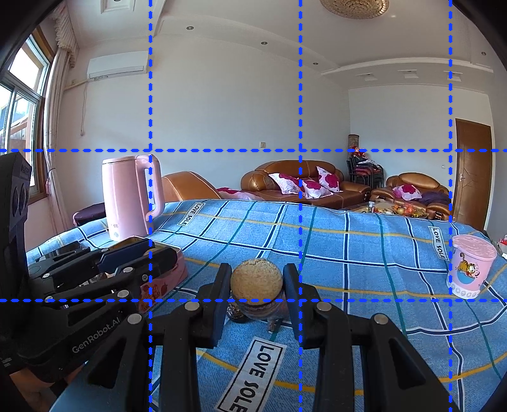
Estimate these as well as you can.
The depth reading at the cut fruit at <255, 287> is 0.11 m.
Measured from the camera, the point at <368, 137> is 3.59 m away.
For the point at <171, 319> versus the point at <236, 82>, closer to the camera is the point at <171, 319>.
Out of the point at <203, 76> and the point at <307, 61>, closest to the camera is the point at <203, 76>.
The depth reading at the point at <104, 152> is 1.67 m.
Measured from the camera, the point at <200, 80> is 2.04 m away.
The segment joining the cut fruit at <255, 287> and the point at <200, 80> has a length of 2.80 m.
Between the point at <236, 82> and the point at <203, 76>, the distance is 0.52 m.
